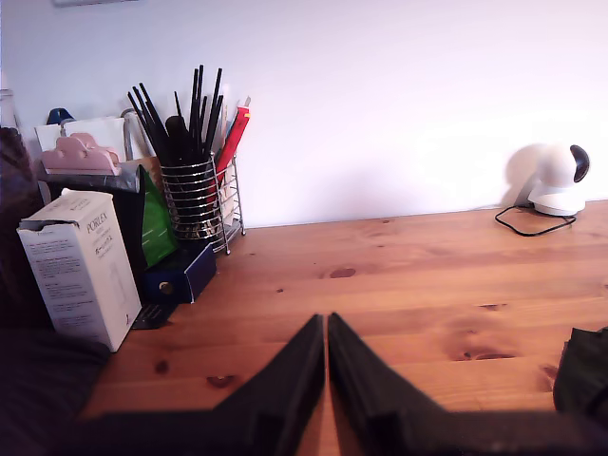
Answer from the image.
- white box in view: Yes
